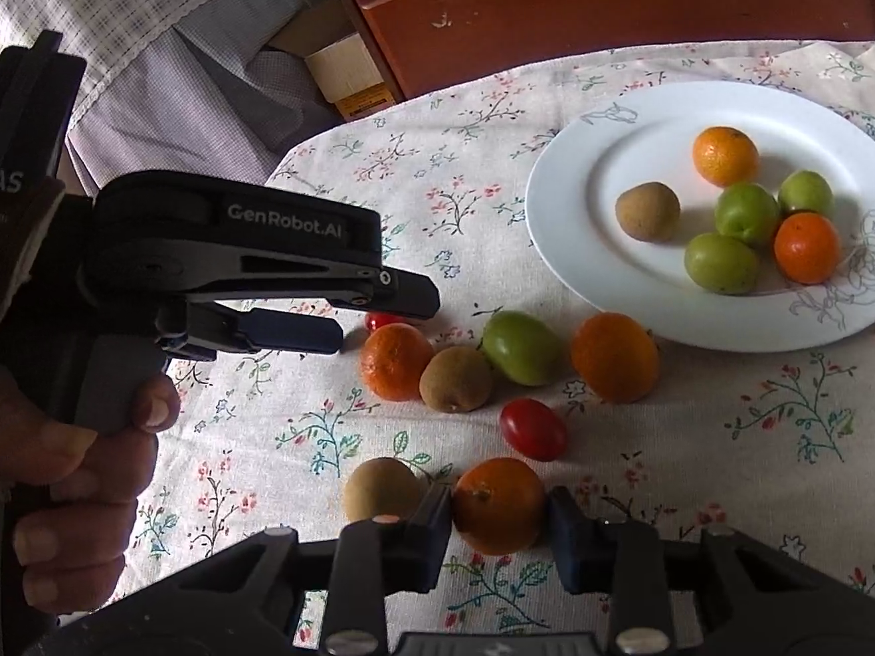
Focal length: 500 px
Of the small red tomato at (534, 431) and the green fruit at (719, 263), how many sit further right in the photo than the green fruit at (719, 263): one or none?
none
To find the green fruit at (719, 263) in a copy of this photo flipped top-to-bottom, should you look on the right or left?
right
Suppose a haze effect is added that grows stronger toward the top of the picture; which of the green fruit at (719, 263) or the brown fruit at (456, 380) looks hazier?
the green fruit
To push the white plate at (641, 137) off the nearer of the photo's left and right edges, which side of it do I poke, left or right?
left
